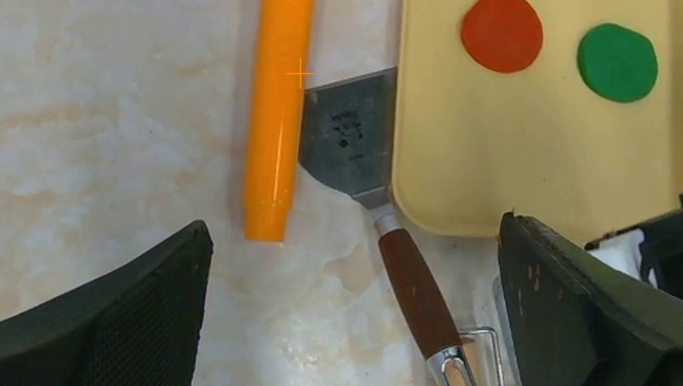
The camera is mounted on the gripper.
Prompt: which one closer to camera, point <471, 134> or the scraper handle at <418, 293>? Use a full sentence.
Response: Between point <471, 134> and the scraper handle at <418, 293>, the one closer to the camera is the scraper handle at <418, 293>.

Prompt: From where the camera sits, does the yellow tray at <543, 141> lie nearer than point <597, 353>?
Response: No.

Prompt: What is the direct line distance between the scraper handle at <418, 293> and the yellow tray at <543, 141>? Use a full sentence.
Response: A string stretched from the scraper handle at <418, 293> to the yellow tray at <543, 141> would measure 15.9 cm.

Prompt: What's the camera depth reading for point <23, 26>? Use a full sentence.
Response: In camera coordinates, point <23, 26> has a depth of 38.0 cm.

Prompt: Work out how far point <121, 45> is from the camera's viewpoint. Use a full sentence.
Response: Relative to the camera, point <121, 45> sits at a depth of 38.7 cm.

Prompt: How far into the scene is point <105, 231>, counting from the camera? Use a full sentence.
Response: From the lens, point <105, 231> is about 37.6 cm away.

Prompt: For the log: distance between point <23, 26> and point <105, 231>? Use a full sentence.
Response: In the real scene, point <23, 26> and point <105, 231> are separated by 14.0 cm, point to point.

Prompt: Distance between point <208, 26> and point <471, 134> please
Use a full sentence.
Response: The distance from point <208, 26> to point <471, 134> is 19.3 cm.

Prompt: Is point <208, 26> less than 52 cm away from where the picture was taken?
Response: Yes.

